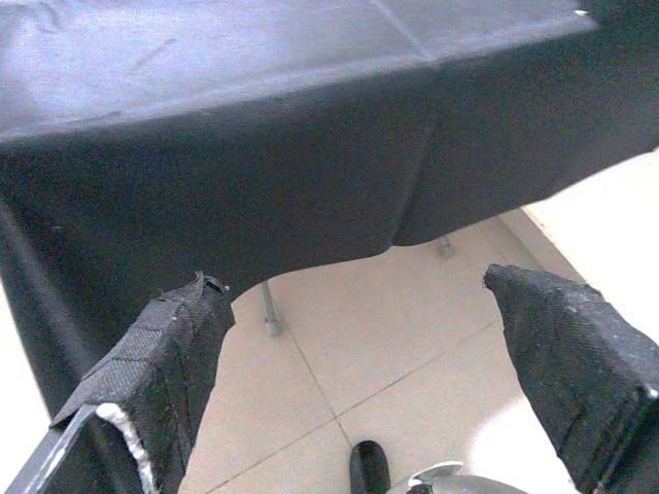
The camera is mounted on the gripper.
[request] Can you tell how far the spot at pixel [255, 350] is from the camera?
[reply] 798mm
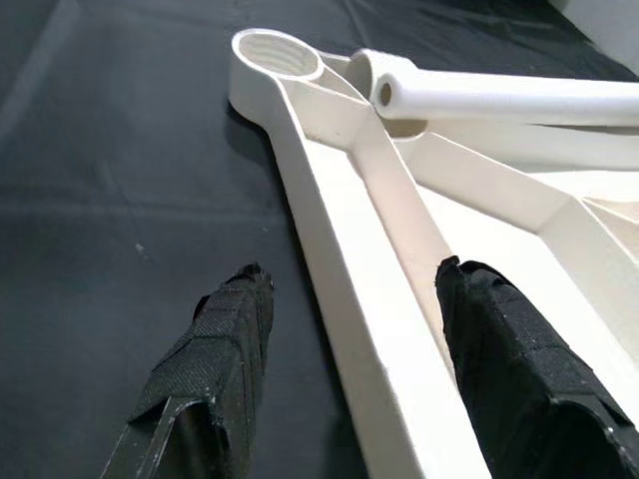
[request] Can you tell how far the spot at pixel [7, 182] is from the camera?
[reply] 168mm
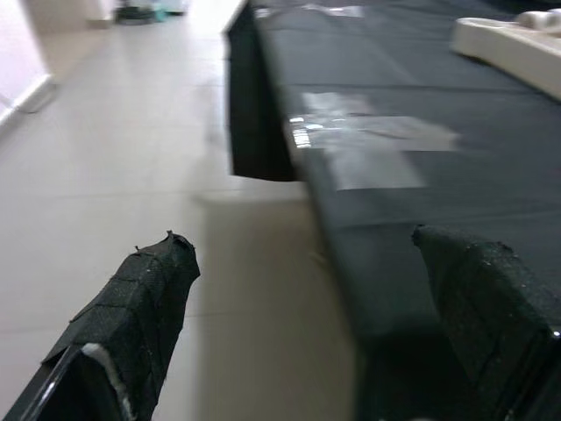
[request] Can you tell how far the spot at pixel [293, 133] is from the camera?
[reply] 260mm
